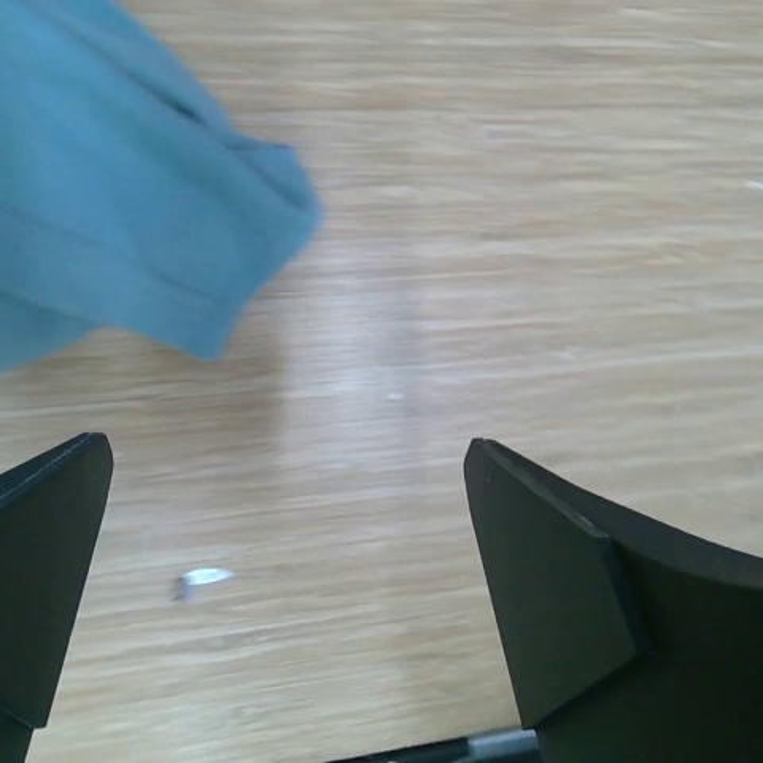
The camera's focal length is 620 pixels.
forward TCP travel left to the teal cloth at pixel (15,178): 9.0 centimeters.
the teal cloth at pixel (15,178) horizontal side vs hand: Left.
